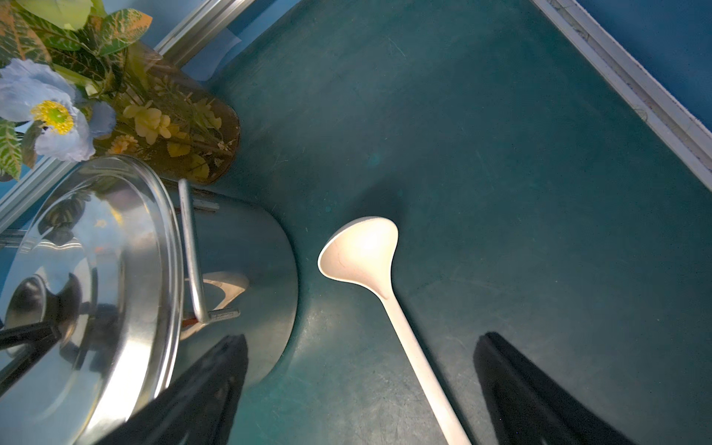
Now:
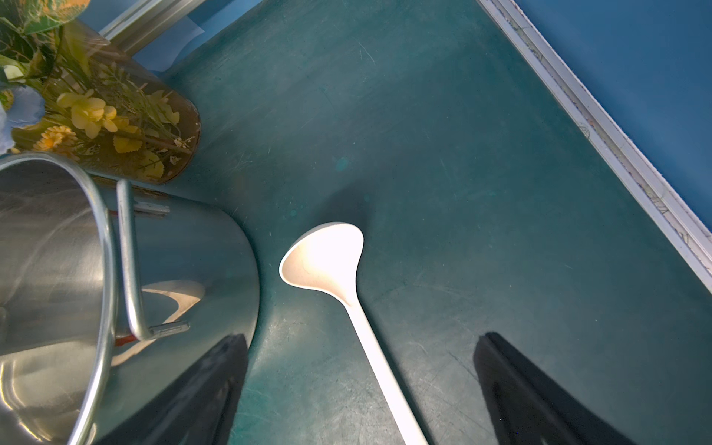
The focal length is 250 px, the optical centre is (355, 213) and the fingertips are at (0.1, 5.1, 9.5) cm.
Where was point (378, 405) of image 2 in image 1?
[416, 398]
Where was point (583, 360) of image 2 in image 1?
[642, 362]
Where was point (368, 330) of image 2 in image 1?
[404, 323]
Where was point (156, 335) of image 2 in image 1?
[212, 319]
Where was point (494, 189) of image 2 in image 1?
[536, 180]
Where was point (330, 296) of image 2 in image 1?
[366, 289]
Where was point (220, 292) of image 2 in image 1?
[263, 283]
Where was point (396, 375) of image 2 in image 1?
[433, 369]
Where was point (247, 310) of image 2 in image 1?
[286, 301]
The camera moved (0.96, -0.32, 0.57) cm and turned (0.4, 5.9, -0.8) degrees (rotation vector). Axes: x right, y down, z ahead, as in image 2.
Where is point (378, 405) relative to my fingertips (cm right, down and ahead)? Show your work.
Match in image 1: (416, 398)
Lens distortion: small
Corrected for the turn = (416, 398) rotated by (-0.4, -5.9, 0.8) degrees = (387, 398)
Parallax in x = 387 - 378 = 9 px, too small to triangulate
Estimated depth ≈ 26.2 cm
Right of the camera ≈ 2.4 cm
Down from the camera ≈ 18.9 cm
From the fingertips = (right, down, depth) - fingertips = (2.4, 18.9, 26.2) - (0.1, 5.1, 9.5) = (2.3, 13.8, 16.7) cm
Would closing now pinch that exact spot? no
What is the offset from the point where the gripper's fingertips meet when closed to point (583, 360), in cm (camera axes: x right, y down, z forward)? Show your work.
Match in image 1: (642, 362)
Lens distortion: small
Corrected for the turn = (642, 362) rotated by (-0.4, -5.9, 0.8) degrees = (588, 353)
Parallax in y = 353 - 360 = -7 px, too small to triangulate
Estimated depth ≈ 22.6 cm
Right of the camera ≈ 20.7 cm
Down from the camera ≈ 12.5 cm
From the fingertips = (right, down, depth) - fingertips = (20.7, 12.5, 22.6) - (0.1, 5.1, 9.5) = (20.6, 7.4, 13.1) cm
Would closing now pinch that exact spot? no
